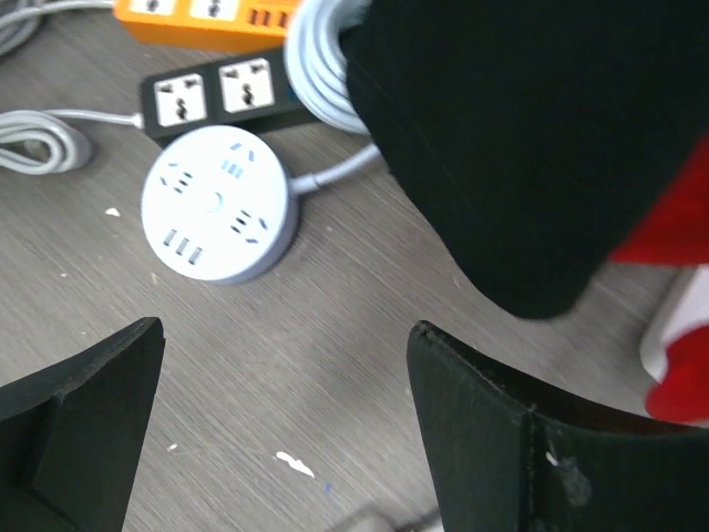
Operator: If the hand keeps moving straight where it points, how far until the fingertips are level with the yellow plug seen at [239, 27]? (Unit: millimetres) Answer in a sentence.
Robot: Measured along the approach axis, the fingertips are short of the yellow plug seen at [239, 27] by 272 millimetres.
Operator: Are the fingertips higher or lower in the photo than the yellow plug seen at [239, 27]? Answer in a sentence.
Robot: The fingertips are lower in the photo.
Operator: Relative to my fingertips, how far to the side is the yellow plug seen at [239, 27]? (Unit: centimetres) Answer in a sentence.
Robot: The lateral shift required before the jaws line up with the yellow plug seen at [239, 27] is 3.3 centimetres left.
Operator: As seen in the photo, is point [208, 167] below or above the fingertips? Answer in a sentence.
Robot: Point [208, 167] appears above the fingertips in the photo.
